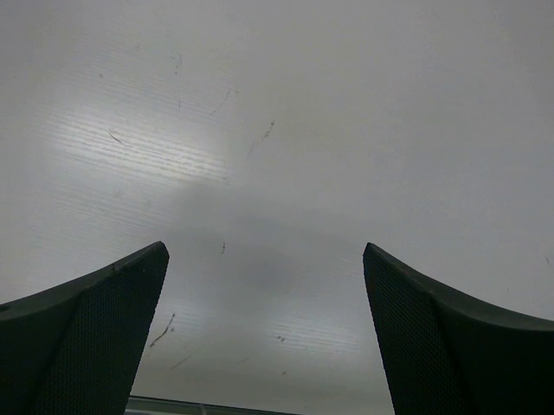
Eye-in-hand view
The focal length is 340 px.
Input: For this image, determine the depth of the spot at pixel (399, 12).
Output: 14.6 inches.
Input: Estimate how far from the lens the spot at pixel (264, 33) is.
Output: 13.3 inches.
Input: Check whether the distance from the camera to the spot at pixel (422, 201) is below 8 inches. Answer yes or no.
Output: No.
